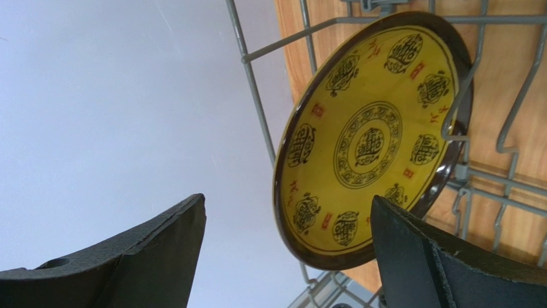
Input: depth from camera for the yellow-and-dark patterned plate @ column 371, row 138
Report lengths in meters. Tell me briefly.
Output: Roughly 0.189 m.
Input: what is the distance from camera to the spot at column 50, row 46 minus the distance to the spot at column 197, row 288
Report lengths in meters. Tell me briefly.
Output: Looks like -0.142 m.
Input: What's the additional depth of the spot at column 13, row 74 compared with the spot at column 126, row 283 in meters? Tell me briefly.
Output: The spot at column 13, row 74 sits 0.122 m further back.
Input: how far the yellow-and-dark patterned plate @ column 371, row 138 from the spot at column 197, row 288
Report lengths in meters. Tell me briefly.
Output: I get 0.259 m.
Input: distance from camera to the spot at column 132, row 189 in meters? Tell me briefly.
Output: Roughly 0.266 m from the viewpoint.
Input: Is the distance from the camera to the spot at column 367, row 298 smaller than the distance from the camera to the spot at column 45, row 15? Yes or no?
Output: no
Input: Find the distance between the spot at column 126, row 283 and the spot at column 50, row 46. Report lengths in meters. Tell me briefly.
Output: Straight line: 0.189 m.
